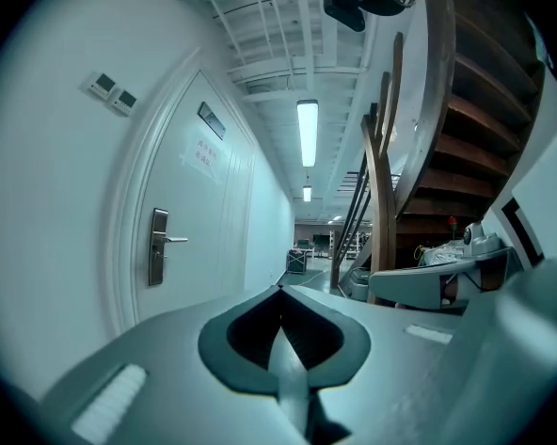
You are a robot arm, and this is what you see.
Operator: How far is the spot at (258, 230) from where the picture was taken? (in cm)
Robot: 165.8
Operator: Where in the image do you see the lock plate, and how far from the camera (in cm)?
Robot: (157, 246), 49.3 cm
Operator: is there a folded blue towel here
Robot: no
